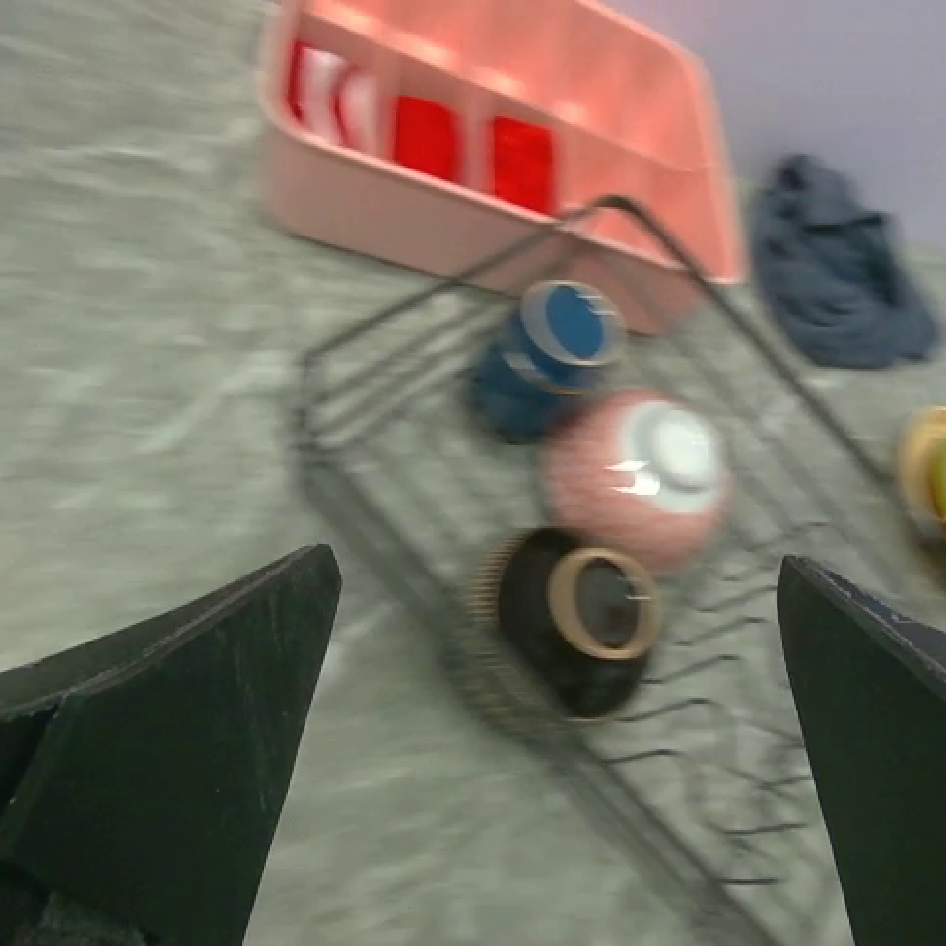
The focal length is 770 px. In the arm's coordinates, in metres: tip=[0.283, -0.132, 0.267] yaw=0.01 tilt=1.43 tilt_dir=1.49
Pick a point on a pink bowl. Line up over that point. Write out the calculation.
Pink bowl: at (635, 473)
Where the gripper would land: (280, 765)
Error right in the picture ≈ 0.140 m
Error up in the picture ≈ 0.153 m
Picture right, in the arm's axes = (cos(yaw), sin(yaw)) = (cos(0.01), sin(0.01)) = (1.000, 0.010)
Picture up, in the arm's axes = (-sin(yaw), cos(yaw)) = (-0.010, 1.000)
Move = error right × picture right + error up × picture up = 0.140 × (1.000, 0.010) + 0.153 × (-0.010, 1.000) = (0.138, 0.154) m
Goal = tip + move = (0.283, -0.132) + (0.138, 0.154) = (0.421, 0.022) m
Distance to move = √(0.138² + 0.154²) = 0.207 m
Lined up before the move (within 0.02 m)? 0.207 ≥ 0.02, so no
